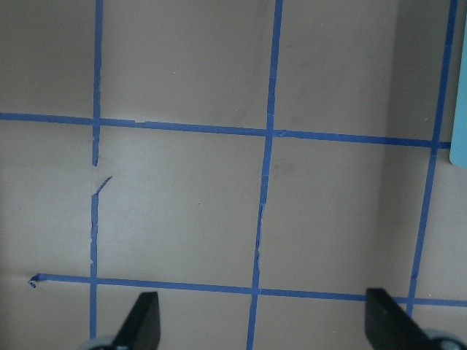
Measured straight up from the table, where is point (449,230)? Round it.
about 0 cm
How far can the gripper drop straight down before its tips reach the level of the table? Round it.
about 33 cm
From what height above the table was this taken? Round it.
about 48 cm
